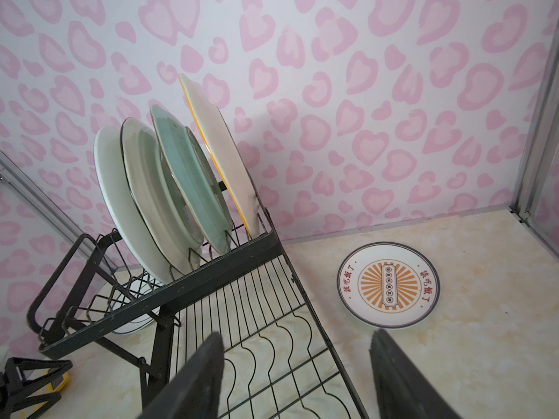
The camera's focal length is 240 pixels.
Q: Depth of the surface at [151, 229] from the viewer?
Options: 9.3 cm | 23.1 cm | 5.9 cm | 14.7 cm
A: 23.1 cm
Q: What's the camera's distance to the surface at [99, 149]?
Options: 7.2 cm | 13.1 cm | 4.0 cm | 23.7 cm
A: 23.7 cm
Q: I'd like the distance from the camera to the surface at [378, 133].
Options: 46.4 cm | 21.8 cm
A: 46.4 cm
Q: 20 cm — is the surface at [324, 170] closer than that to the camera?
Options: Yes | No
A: No
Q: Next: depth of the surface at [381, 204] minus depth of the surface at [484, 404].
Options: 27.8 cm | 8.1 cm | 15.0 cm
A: 27.8 cm
